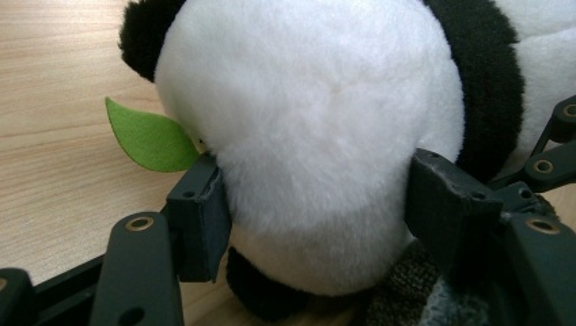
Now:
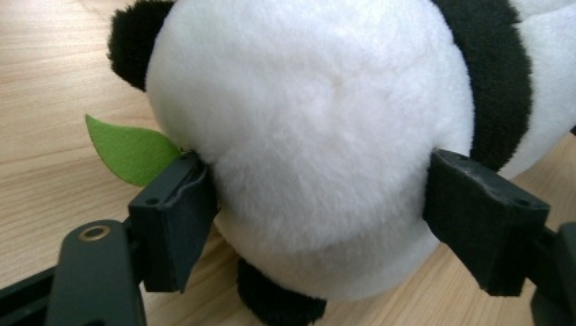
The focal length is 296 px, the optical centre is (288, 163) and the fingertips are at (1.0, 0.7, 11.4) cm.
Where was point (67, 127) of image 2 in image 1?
[75, 104]
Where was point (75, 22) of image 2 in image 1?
[86, 0]
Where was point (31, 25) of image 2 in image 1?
[44, 1]
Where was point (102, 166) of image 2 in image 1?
[106, 144]
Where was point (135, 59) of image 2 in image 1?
[145, 51]
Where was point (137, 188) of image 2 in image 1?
[145, 170]
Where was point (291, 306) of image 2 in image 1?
[273, 296]
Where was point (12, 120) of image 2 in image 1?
[24, 94]
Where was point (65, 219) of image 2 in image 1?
[71, 191]
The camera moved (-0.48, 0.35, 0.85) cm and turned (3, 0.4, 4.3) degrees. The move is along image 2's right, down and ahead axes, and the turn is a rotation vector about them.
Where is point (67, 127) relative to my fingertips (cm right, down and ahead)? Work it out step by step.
In image 1: (75, 104)
Lens distortion: small
With the camera's turn undone = (75, 104) rotated by (-3, -0.4, -4.3) degrees = (70, 136)
Shift in y = 136 - 127 = 9 px, too small to triangulate
Depth ≈ 14.5 cm
Right of the camera ≈ -11.0 cm
Down from the camera ≈ -1.8 cm
From the fingertips = (right, down, depth) - fingertips = (-11.0, -1.8, 14.5) - (1.0, 0.7, 11.4) = (-12.0, -2.5, 3.1) cm
Between the fingers? no
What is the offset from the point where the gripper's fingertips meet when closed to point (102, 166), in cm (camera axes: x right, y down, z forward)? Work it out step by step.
In image 1: (106, 144)
Lens distortion: small
With the camera's turn undone = (106, 144) rotated by (-3, -0.4, -4.3) degrees = (103, 173)
Shift in y = 173 - 166 = 7 px, too small to triangulate
Depth ≈ 14.0 cm
Right of the camera = (x - centre x) · depth / focal length = (102 - 288) · 14.0 / 296 = -8.8 cm
Down from the camera = (y - centre y) · depth / focal length = (166 - 163) · 14.0 / 296 = 0.1 cm
From the fingertips = (right, down, depth) - fingertips = (-8.8, 0.1, 14.0) - (1.0, 0.7, 11.4) = (-9.8, -0.6, 2.6) cm
Between the fingers? no
